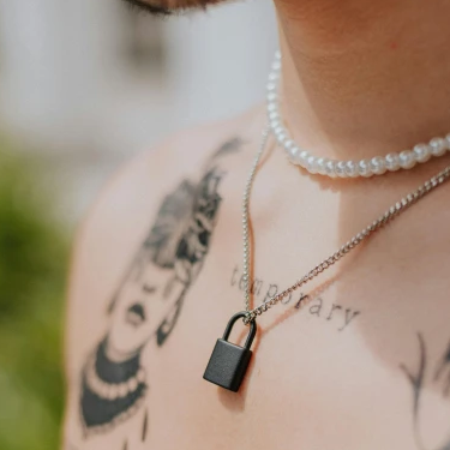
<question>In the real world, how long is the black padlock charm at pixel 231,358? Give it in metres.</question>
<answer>Approx. 0.032 metres</answer>
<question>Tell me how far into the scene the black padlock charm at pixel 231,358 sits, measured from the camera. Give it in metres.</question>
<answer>Approx. 0.597 metres</answer>
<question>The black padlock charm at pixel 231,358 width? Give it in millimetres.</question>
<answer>Approx. 15 millimetres</answer>
